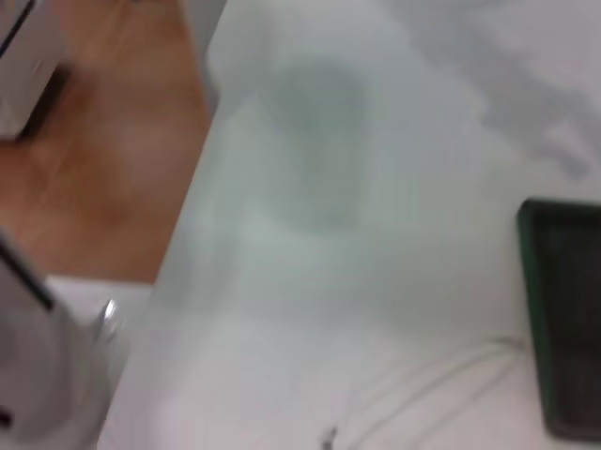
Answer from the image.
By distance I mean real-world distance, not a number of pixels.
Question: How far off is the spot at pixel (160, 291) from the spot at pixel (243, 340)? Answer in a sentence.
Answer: The direct distance between the spot at pixel (243, 340) and the spot at pixel (160, 291) works out to 0.065 metres.

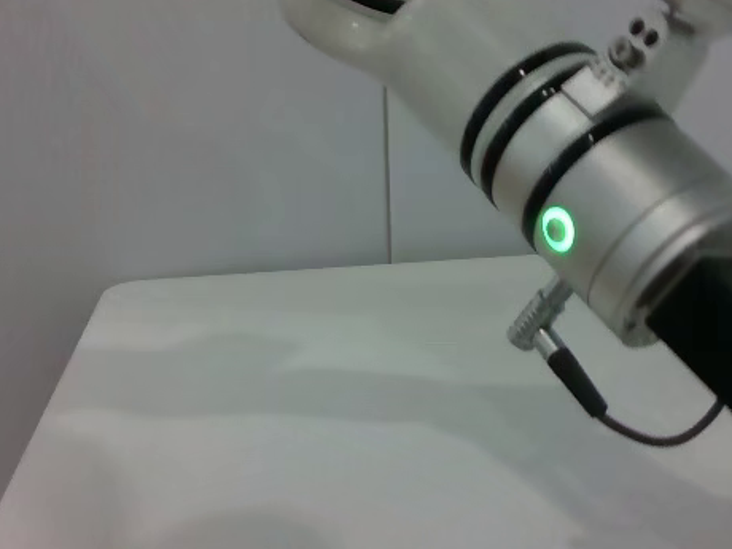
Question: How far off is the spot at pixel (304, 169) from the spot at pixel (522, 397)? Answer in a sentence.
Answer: The direct distance between the spot at pixel (522, 397) and the spot at pixel (304, 169) works out to 0.286 metres.

